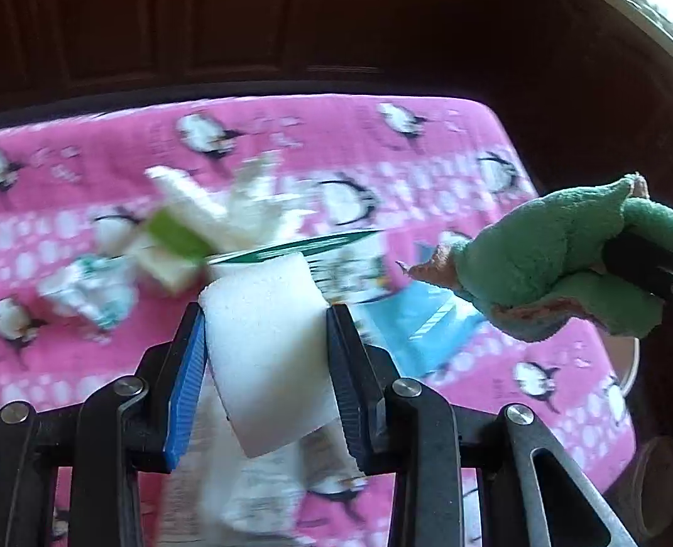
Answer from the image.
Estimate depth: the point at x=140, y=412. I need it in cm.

The depth is 7.1 cm.

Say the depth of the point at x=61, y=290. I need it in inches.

Around 7.6 in.

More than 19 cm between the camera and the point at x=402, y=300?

yes

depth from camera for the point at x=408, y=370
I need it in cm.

23.7 cm, roughly.

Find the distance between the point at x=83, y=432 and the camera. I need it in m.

It's 0.058 m away.

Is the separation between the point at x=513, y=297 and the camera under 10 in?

yes

